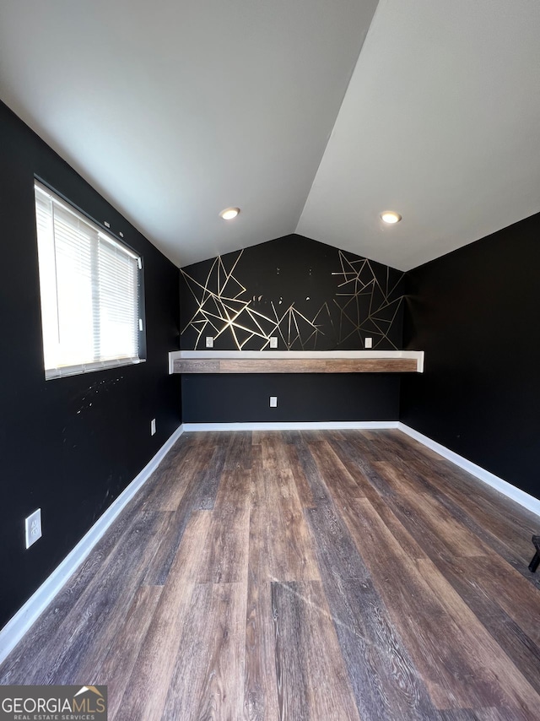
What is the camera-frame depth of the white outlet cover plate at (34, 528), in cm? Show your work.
Edges: (39, 508), (26, 549)
Physical size across the view ≈ 17.7 cm
Apparent size = √((39 - 26)² + (549 - 508)²) = 43 px
Focal length ≈ 300 px
Distance = focal length × physical size / apparent size = 300 × 17.7 / 43 = 123.5 cm
